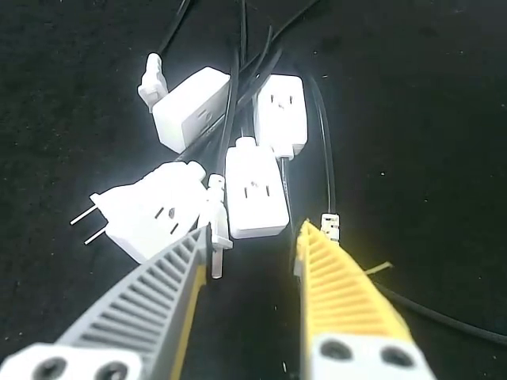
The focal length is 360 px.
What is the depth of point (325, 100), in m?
0.261
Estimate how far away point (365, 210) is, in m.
0.224
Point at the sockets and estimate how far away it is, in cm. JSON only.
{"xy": [253, 186], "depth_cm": 19.5}
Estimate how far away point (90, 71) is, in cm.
24.4
